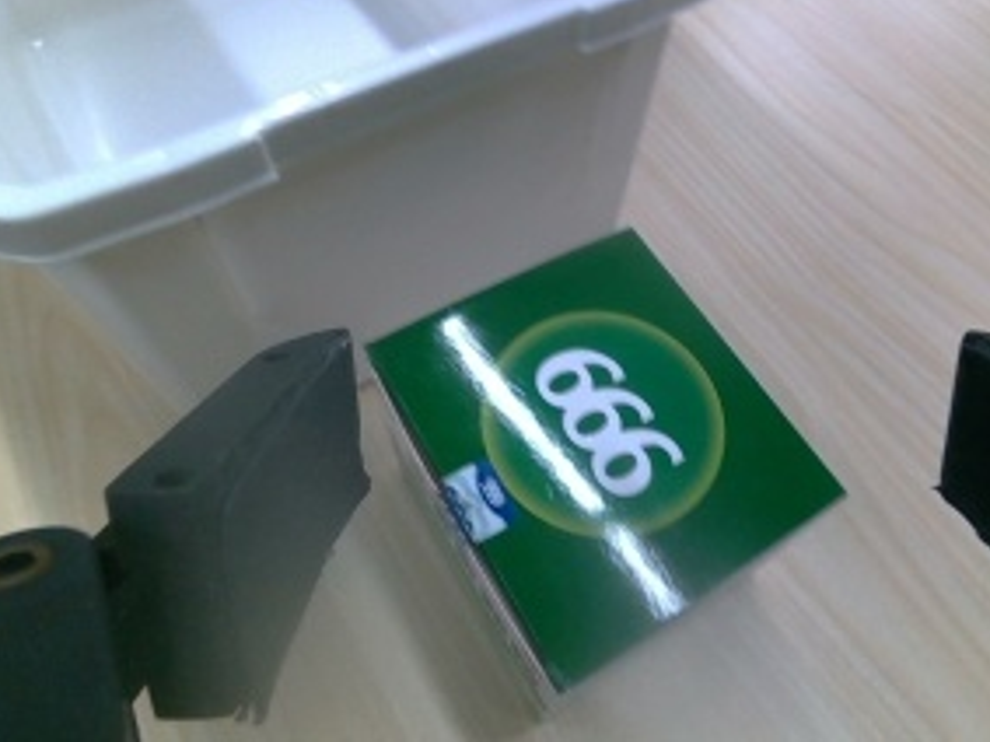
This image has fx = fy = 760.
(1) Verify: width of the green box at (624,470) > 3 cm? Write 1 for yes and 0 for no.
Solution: 1
